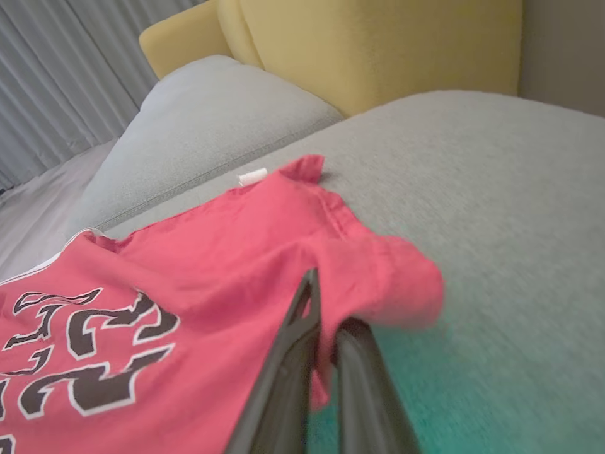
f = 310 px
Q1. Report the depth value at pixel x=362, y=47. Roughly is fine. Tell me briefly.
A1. That's 490 millimetres.

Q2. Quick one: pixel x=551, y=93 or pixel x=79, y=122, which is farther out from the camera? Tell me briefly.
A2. I'd go with pixel x=79, y=122.

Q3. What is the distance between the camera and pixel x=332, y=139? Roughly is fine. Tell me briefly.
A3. It's 352 millimetres away.

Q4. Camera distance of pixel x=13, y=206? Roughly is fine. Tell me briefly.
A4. Estimated at 2560 millimetres.

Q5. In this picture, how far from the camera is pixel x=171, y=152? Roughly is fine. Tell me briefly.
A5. Pixel x=171, y=152 sits about 587 millimetres away.

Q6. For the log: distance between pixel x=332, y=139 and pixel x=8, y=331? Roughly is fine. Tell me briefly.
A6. Roughly 333 millimetres.

